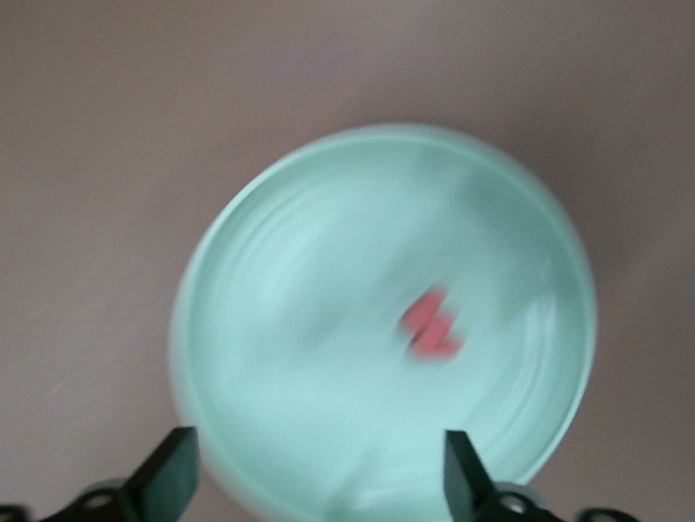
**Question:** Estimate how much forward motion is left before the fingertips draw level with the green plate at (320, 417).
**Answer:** 0.068 m

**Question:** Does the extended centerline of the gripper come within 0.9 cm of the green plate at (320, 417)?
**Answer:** no

